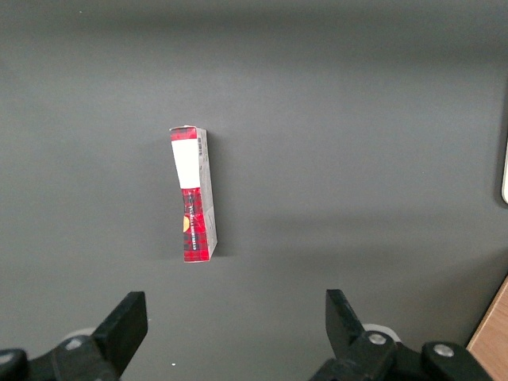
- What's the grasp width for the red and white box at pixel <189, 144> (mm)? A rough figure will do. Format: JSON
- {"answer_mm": 45}
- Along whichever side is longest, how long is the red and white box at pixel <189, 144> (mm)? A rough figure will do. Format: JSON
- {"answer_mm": 213}
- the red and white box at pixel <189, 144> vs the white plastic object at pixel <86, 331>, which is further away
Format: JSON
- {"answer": "white plastic object"}
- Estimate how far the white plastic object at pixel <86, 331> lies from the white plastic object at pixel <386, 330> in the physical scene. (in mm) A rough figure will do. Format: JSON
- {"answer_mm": 608}
